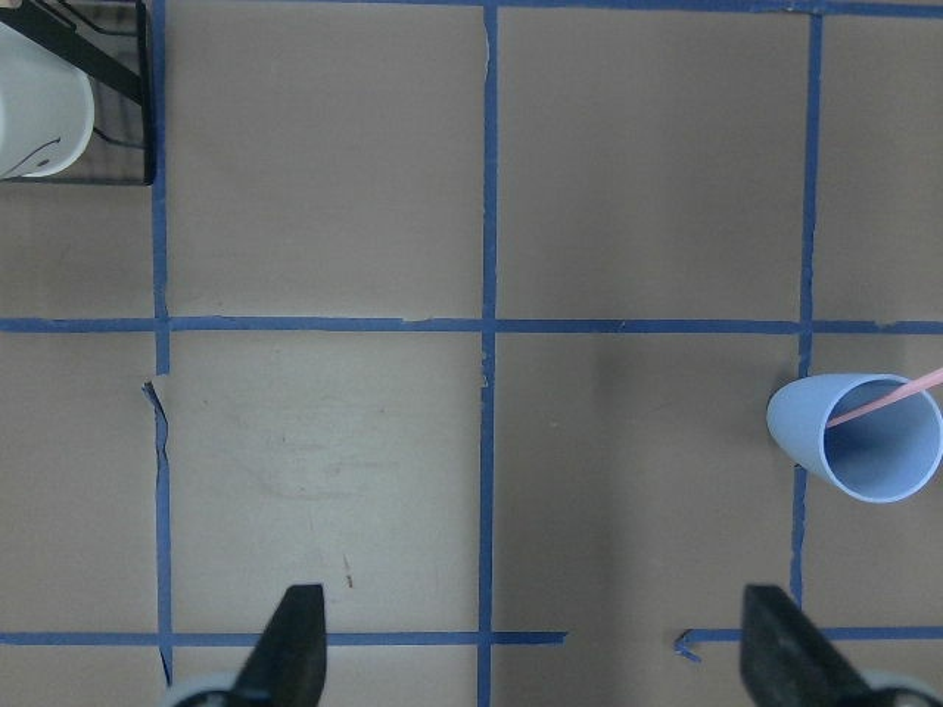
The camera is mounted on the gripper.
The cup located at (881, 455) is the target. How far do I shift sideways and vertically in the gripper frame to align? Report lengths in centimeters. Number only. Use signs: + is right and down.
[26.4, 4.6]
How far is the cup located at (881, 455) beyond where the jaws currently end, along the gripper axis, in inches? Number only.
12.1
